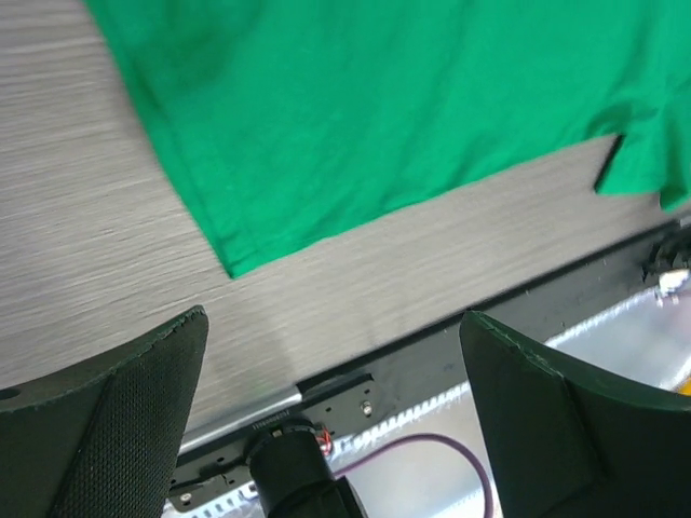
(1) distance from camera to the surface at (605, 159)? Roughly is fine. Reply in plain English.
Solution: Approximately 389 mm.
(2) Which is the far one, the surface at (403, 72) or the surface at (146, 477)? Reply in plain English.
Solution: The surface at (403, 72) sits farther back.
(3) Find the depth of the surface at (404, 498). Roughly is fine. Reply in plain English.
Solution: It's 593 mm away.
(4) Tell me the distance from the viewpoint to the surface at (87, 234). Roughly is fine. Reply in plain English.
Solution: It's 220 mm away.
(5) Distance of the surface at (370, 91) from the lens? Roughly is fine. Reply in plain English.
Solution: The camera is 246 mm from the surface at (370, 91).
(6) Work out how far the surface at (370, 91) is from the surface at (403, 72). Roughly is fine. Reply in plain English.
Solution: About 23 mm apart.
